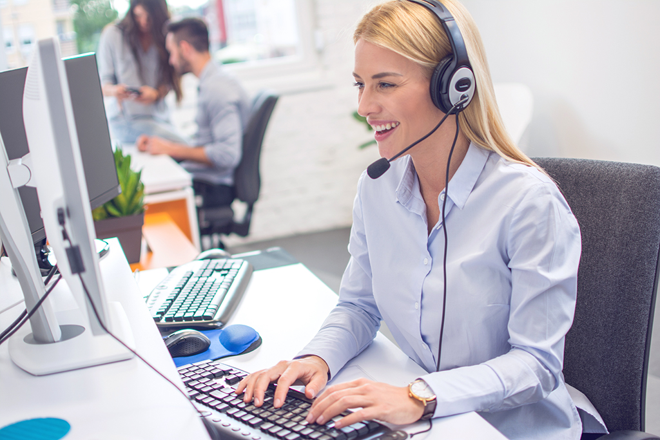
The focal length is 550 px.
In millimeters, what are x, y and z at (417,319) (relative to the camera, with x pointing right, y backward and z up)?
(142, -897, -162)

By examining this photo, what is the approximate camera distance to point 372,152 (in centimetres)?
384

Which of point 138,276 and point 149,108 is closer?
point 138,276

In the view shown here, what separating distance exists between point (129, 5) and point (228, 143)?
112cm

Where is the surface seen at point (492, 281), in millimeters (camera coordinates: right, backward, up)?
(245, -836, -94)

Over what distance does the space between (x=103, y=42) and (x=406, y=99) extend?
2784mm

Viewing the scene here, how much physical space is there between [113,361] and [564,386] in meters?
0.67

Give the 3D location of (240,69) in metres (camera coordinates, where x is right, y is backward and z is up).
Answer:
(-0.58, -3.57, 0.97)

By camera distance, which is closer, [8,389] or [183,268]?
[8,389]

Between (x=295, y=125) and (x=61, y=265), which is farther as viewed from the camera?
(x=295, y=125)

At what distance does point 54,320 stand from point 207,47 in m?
2.49

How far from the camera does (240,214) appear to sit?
12.0 ft

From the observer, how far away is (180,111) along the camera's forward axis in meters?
3.46

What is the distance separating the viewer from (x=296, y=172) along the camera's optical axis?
12.2 feet

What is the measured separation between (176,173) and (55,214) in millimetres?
1714

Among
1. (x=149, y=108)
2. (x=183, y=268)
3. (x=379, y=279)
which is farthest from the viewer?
(x=149, y=108)

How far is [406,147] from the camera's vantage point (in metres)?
0.92

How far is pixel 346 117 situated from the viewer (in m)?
3.74

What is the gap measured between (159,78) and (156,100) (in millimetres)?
128

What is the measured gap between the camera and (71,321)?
30.8 inches

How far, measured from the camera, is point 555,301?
77 cm

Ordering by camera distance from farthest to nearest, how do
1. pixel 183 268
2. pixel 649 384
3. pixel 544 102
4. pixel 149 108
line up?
1. pixel 149 108
2. pixel 544 102
3. pixel 649 384
4. pixel 183 268

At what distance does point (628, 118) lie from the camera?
2.11 meters
